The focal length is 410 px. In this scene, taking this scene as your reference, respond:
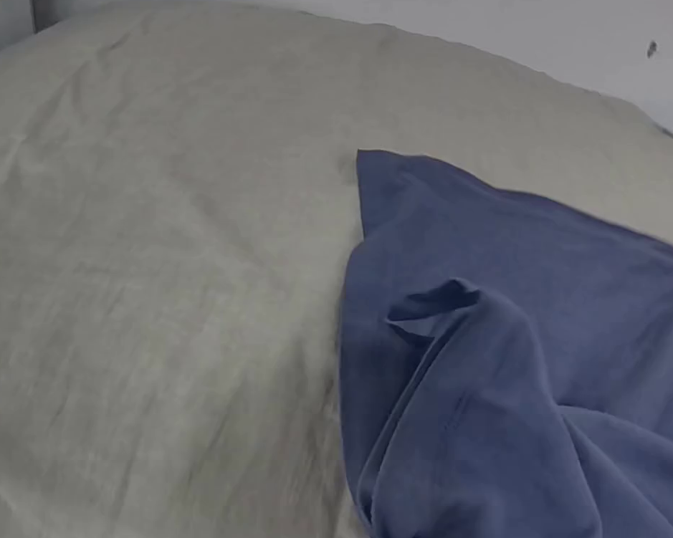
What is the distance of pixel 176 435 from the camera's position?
161mm

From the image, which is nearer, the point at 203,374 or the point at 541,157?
the point at 203,374

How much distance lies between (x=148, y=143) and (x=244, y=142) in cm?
8.2

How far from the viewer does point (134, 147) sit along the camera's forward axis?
31.5 cm

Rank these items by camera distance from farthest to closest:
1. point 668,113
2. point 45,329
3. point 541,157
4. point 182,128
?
point 668,113, point 541,157, point 182,128, point 45,329

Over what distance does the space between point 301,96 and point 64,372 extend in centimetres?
33.5

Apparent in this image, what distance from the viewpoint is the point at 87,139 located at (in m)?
0.326

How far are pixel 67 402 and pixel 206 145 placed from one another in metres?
0.224

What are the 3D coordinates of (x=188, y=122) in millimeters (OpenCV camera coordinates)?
(-134, -136, 347)

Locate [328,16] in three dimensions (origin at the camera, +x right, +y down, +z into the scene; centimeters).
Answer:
(-3.4, -55.3, 79.7)

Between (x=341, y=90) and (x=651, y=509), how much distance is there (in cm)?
45.5

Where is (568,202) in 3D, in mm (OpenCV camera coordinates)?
(211, -72, 340)

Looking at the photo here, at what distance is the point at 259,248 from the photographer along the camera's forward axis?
0.799ft

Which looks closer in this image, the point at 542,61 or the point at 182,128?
the point at 182,128

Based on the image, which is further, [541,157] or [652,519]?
[541,157]

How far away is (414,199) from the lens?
11.36 inches

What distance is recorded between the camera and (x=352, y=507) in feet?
0.481

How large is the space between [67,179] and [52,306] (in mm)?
134

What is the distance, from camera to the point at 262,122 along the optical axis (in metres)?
0.354

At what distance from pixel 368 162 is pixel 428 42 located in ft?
1.849

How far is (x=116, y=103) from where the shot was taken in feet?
1.243

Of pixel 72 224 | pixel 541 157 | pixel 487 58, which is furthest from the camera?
pixel 487 58

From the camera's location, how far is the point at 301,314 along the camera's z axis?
213 millimetres
